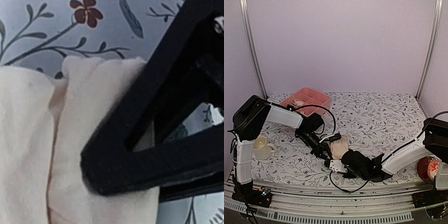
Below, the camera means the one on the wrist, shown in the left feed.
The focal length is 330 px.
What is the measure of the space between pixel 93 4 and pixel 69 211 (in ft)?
0.340

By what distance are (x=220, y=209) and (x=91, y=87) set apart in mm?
100

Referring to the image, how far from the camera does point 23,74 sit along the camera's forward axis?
0.103 m

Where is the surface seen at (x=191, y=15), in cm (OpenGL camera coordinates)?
(2.5, 3.1, -9.9)

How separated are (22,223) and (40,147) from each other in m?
0.024

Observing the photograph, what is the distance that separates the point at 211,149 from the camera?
0.279 feet

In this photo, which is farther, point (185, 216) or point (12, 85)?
point (185, 216)

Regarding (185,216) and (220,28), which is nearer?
(220,28)

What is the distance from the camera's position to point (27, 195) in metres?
0.090

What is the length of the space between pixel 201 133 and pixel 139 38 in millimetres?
89

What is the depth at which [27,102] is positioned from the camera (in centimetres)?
10.1

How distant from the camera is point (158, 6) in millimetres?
186

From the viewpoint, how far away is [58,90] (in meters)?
0.110

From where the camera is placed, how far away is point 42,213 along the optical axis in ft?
0.296

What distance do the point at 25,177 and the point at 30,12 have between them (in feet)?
0.236

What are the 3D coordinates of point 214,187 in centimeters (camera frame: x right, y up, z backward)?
(3.5, -2.5, -10.5)

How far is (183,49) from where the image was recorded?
0.100m

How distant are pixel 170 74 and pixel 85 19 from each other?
2.48 inches

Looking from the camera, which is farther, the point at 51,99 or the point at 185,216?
the point at 185,216

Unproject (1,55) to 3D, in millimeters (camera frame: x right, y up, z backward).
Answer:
(-41, 21, -116)

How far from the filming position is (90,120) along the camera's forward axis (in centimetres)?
10.5
